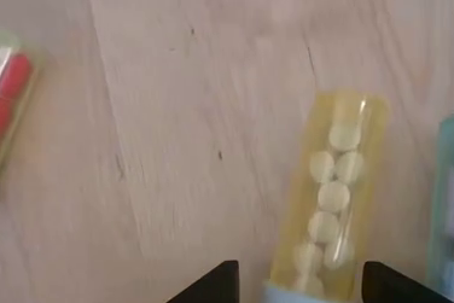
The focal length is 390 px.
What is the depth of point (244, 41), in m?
0.14
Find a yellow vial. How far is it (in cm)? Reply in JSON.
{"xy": [321, 274], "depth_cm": 11.6}
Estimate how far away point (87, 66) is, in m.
0.15
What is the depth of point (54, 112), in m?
0.15
